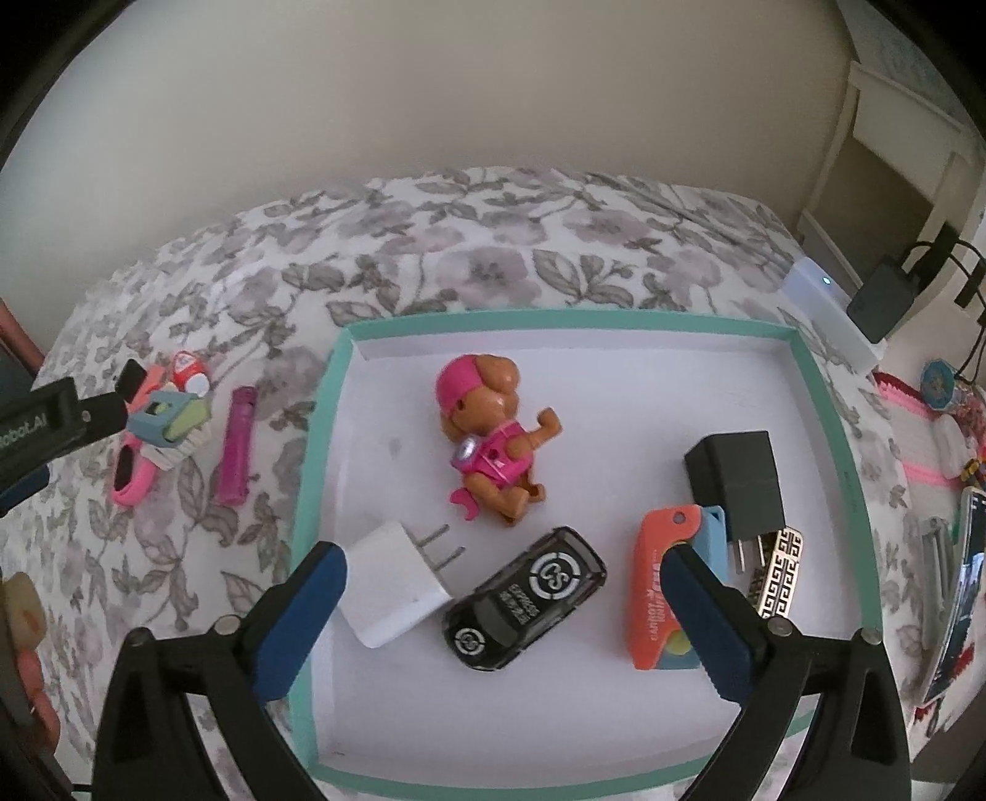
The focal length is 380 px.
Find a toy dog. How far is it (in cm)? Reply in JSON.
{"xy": [487, 432], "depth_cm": 16.8}
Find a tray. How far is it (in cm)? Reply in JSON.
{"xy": [321, 456], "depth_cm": 17.1}
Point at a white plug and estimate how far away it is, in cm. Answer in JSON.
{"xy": [395, 583], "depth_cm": 13.5}
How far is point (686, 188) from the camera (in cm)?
33.0
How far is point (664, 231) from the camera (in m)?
0.282
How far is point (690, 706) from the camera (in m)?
0.127
